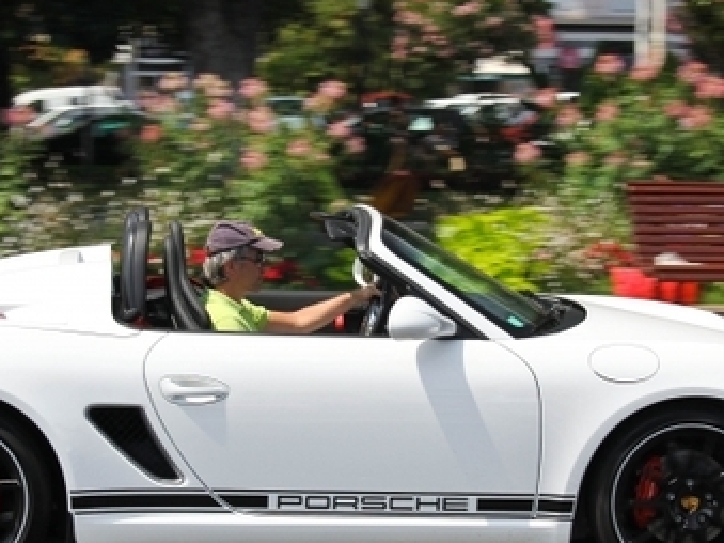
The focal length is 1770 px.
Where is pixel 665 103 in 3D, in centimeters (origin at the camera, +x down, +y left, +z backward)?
(-122, -221, -1294)

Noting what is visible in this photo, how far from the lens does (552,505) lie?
574 centimetres

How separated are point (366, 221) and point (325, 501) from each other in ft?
3.49

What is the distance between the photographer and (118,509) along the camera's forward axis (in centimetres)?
566

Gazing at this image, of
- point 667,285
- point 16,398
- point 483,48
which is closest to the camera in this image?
point 16,398

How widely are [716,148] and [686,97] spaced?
19.2 inches

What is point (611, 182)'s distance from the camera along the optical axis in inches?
496

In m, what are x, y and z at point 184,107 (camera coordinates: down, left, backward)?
(-1.15, 1.25, -12.44)

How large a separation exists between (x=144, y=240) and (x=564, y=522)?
1696 mm

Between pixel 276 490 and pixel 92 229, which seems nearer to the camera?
pixel 276 490

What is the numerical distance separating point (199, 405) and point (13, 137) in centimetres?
708

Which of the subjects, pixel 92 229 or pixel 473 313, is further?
pixel 92 229

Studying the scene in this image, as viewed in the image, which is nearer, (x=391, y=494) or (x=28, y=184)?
(x=391, y=494)

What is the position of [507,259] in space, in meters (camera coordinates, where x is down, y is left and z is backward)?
(-0.08, -0.98, -12.04)

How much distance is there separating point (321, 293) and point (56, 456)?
145cm

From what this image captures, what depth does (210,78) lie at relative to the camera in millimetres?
12515

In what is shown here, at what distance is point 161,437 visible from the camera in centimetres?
565

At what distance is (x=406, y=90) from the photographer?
16.6 m

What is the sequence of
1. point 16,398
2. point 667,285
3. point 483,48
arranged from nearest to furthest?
point 16,398 < point 667,285 < point 483,48

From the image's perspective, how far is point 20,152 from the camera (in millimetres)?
12287

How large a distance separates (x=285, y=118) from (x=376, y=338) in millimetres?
6926

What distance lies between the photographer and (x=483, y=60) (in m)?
16.7

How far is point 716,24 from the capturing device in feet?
76.3
